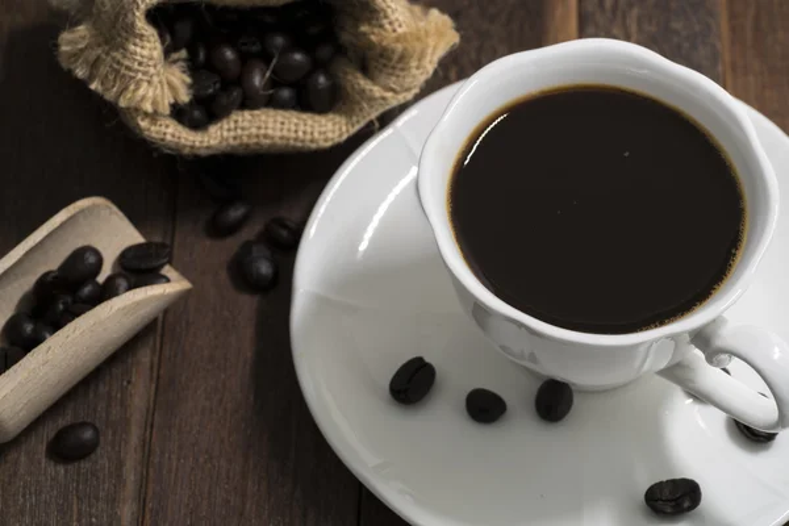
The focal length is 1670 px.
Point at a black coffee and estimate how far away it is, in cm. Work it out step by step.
Position in the image: (596, 209)
Edge pixels: (451, 183), (743, 236)
Size in the image = √((743 − 451)² + (236 − 183)²) = 297 px
True size ≈ 6.6 cm
Distance from the camera = focal length × true size / size in the image = 1670 × 6.6 / 297 = 37.1 cm
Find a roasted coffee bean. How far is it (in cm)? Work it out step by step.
Position in the image: (673, 496)
Edge pixels: (645, 500), (700, 493)
Size in the image = √((700 − 645)² + (500 − 493)²) = 55 px
True size ≈ 1.3 cm
Distance from the camera = focal length × true size / size in the image = 1670 × 1.3 / 55 = 39.5 cm
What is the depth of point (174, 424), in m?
0.434
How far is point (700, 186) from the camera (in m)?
0.373
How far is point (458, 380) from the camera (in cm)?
40.8
